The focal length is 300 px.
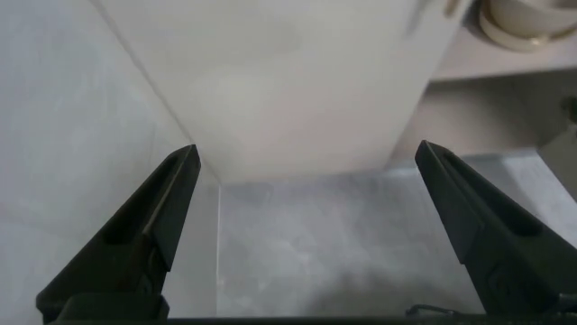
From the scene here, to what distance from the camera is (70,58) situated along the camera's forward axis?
0.901ft

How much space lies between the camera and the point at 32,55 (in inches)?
9.20

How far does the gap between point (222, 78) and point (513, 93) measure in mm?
751

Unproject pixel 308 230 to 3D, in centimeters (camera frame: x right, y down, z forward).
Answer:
(5.0, 16.5, 74.6)

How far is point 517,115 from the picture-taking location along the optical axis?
71.9 cm

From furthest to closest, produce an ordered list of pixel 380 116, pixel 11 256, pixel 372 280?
pixel 372 280 → pixel 380 116 → pixel 11 256

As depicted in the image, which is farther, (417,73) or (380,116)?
(380,116)

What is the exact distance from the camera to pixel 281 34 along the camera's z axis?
1.022ft

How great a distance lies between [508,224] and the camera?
0.09m

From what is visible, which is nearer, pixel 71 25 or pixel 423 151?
pixel 423 151

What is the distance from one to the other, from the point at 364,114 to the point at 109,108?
344 mm

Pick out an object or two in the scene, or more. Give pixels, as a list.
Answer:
- bowl [527,13]

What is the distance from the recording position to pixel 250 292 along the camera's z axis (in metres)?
0.70

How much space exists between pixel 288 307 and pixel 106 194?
507 mm

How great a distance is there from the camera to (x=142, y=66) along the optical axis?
13.07 inches

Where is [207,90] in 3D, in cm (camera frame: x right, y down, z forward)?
(-10.3, -9.4, 37.2)

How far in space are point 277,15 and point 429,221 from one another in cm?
65.5

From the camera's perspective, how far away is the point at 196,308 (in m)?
0.57
